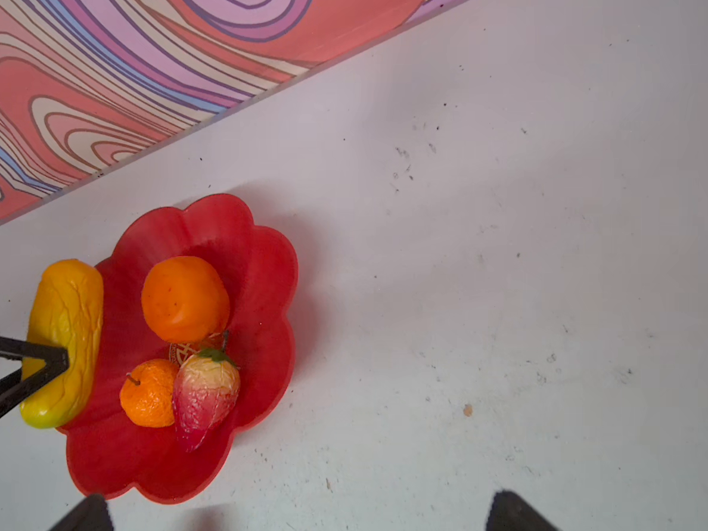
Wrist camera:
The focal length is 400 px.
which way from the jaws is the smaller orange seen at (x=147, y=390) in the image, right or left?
Left
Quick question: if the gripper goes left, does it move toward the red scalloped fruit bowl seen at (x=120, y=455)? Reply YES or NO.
YES
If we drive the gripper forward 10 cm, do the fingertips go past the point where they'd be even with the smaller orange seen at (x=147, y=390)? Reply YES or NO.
NO
